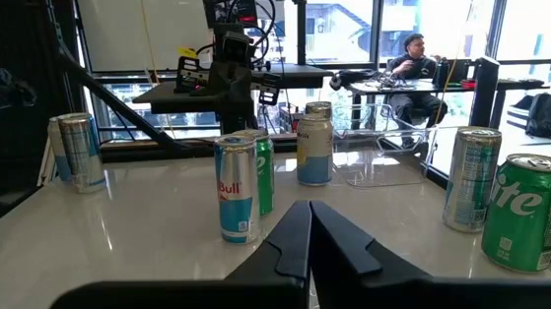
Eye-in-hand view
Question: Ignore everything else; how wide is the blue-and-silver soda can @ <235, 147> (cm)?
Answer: I'd say 4.8 centimetres.

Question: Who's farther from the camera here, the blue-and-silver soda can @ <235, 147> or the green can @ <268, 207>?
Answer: The green can is further.

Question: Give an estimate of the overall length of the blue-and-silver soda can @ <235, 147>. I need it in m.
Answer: It's about 0.138 metres long.

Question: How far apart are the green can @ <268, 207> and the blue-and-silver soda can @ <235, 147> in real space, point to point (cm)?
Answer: 14.4 centimetres or so.

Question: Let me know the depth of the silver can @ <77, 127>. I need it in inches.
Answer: 20.8 inches or so.

